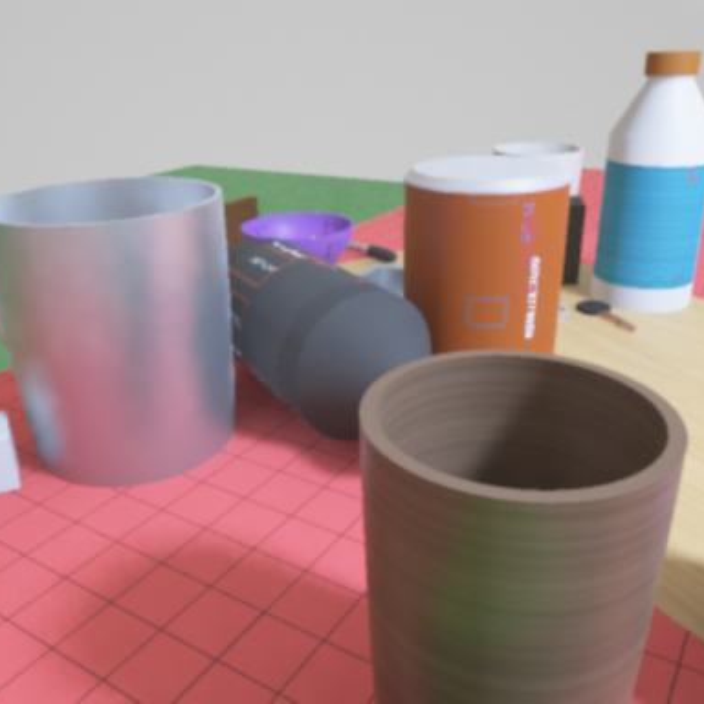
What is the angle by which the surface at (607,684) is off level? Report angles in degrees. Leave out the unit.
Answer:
88
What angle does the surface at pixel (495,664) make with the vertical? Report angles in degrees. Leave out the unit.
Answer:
2
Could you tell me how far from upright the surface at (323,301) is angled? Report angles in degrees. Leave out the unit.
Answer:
65
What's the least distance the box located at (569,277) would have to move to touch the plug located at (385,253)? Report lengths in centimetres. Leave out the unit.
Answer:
12.1
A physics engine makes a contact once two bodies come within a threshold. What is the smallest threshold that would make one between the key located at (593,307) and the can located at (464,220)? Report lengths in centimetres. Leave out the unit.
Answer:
8.5
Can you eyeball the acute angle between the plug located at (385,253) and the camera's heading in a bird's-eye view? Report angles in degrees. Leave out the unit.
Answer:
40
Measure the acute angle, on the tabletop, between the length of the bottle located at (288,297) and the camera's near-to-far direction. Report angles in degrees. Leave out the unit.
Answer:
30
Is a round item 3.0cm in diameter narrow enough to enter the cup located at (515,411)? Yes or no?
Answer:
yes
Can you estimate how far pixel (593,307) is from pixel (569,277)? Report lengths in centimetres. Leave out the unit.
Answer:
5.4
